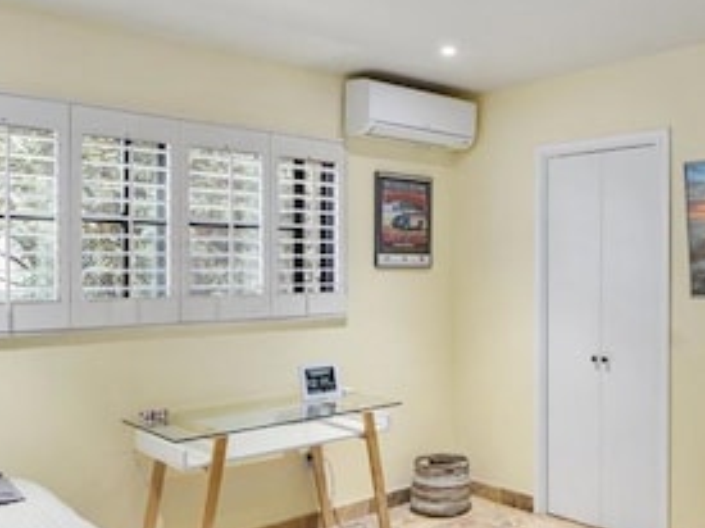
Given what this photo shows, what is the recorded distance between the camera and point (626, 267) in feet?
12.4

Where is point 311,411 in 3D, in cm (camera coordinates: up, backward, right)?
(-69, -364, -17)

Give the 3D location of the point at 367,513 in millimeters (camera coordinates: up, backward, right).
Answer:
(-1433, -4394, 112)

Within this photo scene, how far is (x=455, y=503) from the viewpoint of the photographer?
4.29 m

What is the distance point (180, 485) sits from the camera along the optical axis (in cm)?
376

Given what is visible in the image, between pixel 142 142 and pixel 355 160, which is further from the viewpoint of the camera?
pixel 355 160

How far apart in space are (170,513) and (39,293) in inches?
46.0

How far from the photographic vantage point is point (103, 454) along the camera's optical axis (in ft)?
11.7

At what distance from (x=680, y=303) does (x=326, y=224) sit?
1.91m

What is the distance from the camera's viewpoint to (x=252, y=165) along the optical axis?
396cm

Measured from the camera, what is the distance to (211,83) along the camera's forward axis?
12.7ft

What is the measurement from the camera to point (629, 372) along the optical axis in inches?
149

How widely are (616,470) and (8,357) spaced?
9.42 ft

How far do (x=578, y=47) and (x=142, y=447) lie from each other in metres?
2.72

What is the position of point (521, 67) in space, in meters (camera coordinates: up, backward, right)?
(1.05, -4.01, 0.92)

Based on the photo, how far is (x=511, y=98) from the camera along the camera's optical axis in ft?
14.5

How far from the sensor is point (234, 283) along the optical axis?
3.91m

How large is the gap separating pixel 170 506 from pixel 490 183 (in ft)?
8.04

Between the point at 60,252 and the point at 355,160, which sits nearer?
the point at 60,252

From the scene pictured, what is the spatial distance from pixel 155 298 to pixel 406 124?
160cm

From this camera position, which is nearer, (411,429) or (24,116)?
(24,116)
